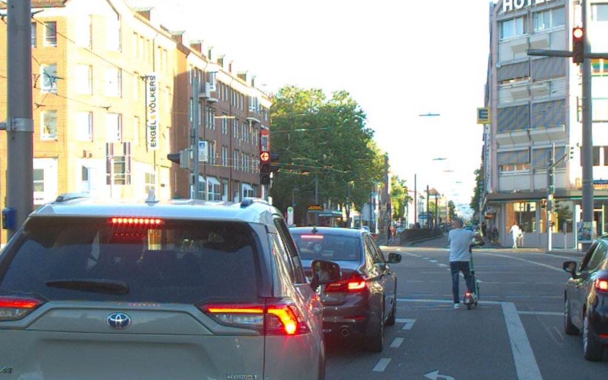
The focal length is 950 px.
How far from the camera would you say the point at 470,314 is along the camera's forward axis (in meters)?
16.5

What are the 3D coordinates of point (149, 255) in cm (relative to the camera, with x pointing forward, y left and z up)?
(427, 70, -28)

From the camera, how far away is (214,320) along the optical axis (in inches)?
166

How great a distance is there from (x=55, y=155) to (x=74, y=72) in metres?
5.90

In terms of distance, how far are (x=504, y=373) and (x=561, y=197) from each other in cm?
5672

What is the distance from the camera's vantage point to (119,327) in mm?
4218

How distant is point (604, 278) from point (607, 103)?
2223 inches

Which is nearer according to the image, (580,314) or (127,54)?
(580,314)

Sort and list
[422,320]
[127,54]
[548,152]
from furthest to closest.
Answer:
[127,54] > [548,152] > [422,320]

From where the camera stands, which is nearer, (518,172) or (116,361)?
(116,361)

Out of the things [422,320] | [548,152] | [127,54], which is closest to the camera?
[422,320]

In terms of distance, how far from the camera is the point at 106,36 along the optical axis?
235ft

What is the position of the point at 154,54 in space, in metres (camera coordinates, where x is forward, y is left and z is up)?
(78.07, 12.16, 10.47)

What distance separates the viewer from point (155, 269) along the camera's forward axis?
419 cm

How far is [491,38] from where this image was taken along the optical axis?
70.4 metres

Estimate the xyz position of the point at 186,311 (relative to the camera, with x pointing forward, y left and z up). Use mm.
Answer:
(4209, 521, -515)

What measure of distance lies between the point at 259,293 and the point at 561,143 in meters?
63.7

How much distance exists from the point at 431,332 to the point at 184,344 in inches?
395

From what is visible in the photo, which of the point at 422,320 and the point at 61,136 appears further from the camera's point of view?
the point at 61,136

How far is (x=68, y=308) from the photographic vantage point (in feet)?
13.8

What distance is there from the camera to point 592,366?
10845 millimetres

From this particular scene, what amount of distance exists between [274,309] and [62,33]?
226 feet

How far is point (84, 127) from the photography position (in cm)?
7884
